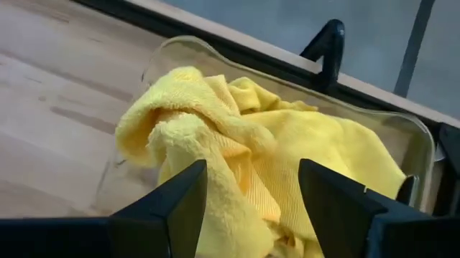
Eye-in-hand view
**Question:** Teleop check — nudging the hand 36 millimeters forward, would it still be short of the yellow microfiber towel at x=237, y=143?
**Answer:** Yes.

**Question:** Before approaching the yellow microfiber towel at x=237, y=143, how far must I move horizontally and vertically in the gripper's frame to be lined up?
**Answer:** Left: 8 millimeters / down: 20 millimeters.

